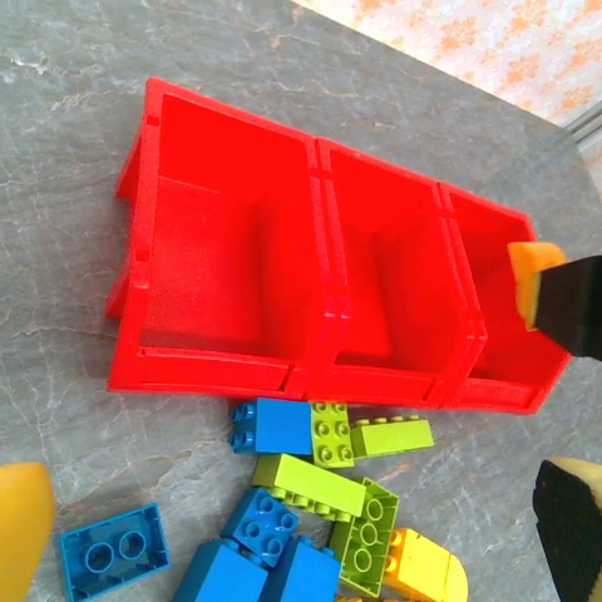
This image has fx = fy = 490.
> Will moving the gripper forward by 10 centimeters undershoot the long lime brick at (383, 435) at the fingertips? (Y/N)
Y
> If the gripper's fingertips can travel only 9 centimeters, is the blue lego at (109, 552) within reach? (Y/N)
N
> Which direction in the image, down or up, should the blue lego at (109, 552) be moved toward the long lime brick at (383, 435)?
up
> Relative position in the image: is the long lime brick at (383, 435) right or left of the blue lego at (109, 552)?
right
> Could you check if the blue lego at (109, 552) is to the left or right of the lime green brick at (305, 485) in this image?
left
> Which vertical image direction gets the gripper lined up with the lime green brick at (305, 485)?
down
